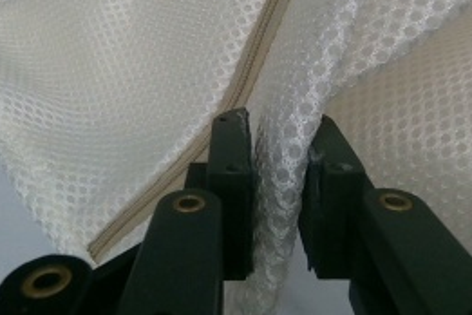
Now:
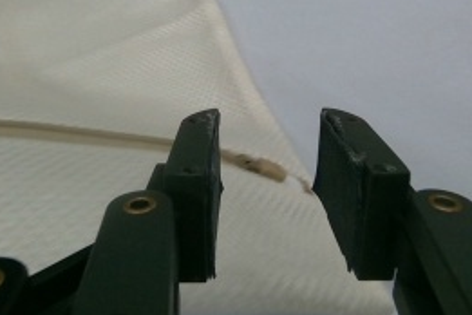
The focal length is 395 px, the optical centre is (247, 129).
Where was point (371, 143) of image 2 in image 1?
on the gripper
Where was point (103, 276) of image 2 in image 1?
on the gripper
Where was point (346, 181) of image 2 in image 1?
on the gripper
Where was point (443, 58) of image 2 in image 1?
out of view
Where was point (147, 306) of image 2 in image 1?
on the gripper
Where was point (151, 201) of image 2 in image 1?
on the gripper
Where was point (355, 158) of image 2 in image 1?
on the gripper
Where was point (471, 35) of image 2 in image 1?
out of view
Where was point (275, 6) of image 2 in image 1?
out of view
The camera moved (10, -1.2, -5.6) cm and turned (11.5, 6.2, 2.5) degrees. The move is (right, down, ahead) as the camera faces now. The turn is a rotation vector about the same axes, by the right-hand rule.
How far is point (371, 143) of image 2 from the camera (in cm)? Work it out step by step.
Match in image 1: it moves with the camera, so can't triangulate
Depth ≈ 8.4 cm
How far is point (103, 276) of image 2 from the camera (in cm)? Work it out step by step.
Match in image 1: it moves with the camera, so can't triangulate
Depth ≈ 5.5 cm
